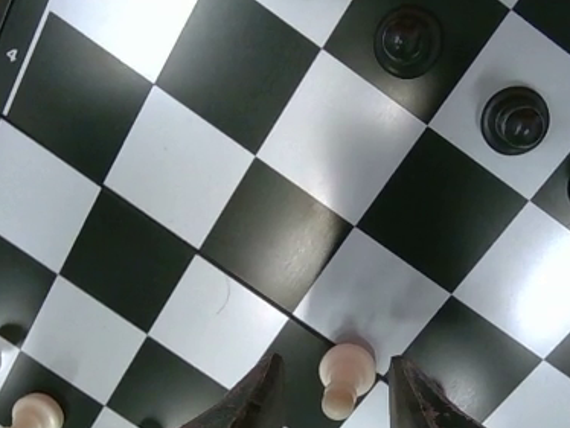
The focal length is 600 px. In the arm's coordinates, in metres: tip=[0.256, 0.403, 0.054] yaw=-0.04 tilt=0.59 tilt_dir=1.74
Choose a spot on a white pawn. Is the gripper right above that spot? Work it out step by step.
White pawn: pixel (346, 370)
Spot straight below the gripper: (347, 341)
Gap right in the image ≈ 0.001 m
Gap up in the image ≈ -0.006 m
Image right, in the arm's axes = (cos(yaw), sin(yaw)) = (cos(-0.04), sin(-0.04)) = (0.999, -0.040)
Image up, in the arm's axes = (-sin(yaw), cos(yaw)) = (0.040, 0.999)
Move = gap right × image right + gap up × image up = 0.001 × (0.999, -0.040) + (-0.006) × (0.040, 0.999) = (0.001, -0.006) m
Goal = tip + move = (0.256, 0.403) + (0.001, -0.006) = (0.257, 0.397) m
Length of the move = √(0.001² + (-0.006)²) = 0.006 m
Lined up (within 0.02 m)? 0.006 < 0.02, so yes
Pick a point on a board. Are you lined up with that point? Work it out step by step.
Board: pixel (185, 185)
Spot straight below the gripper: (347, 341)
Gap right in the image ≈ -0.045 m
Gap up in the image ≈ 0.042 m
Image right, in the arm's axes = (cos(yaw), sin(yaw)) = (cos(-0.04), sin(-0.04)) = (0.999, -0.040)
Image up, in the arm's axes = (-sin(yaw), cos(yaw)) = (0.040, 0.999)
Move = gap right × image right + gap up × image up = -0.045 × (0.999, -0.040) + 0.042 × (0.040, 0.999) = (-0.043, 0.044) m
Goal = tip + move = (0.256, 0.403) + (-0.043, 0.044) = (0.213, 0.447) m
Length of the move = √((-0.043)² + 0.044²) = 0.062 m
Lined up (within 0.02 m)? 0.062 ≥ 0.02, so no
